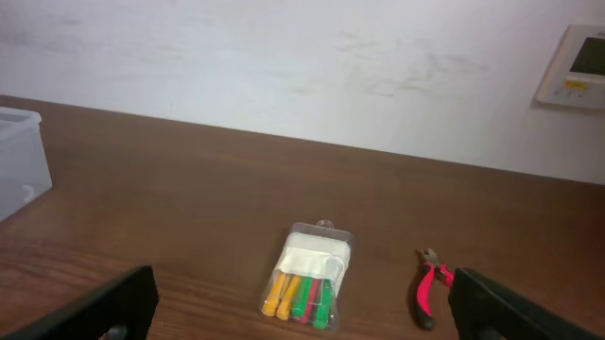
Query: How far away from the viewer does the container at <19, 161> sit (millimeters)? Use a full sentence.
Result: In camera coordinates, the container at <19, 161> has a depth of 343 mm.
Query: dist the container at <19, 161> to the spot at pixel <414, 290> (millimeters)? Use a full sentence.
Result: The distance from the container at <19, 161> to the spot at pixel <414, 290> is 458 mm.
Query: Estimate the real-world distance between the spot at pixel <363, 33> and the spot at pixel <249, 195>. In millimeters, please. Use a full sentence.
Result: The estimated distance from the spot at pixel <249, 195> to the spot at pixel <363, 33> is 341 mm.
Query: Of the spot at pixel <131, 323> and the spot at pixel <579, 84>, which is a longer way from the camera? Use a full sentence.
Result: Of the spot at pixel <131, 323> and the spot at pixel <579, 84>, the one sitting further away is the spot at pixel <579, 84>.
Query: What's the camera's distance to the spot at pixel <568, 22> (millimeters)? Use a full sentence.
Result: The distance from the camera to the spot at pixel <568, 22> is 481 mm.
